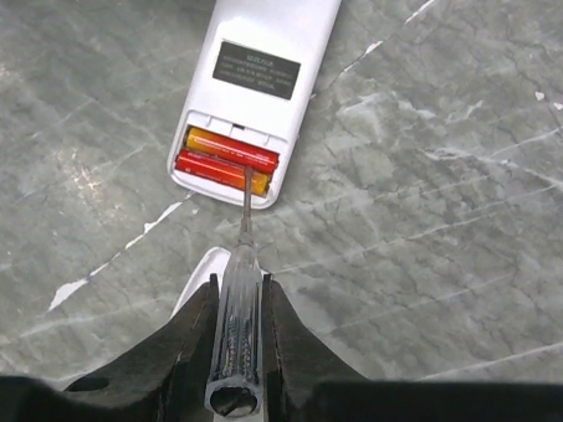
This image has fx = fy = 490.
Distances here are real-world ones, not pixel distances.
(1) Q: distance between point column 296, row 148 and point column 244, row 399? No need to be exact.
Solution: approx 15 cm
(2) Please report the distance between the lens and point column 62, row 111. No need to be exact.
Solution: Roughly 24 cm from the viewpoint.
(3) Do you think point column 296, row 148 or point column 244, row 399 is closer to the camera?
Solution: I'd say point column 244, row 399.
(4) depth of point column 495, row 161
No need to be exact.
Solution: 25 cm from the camera.
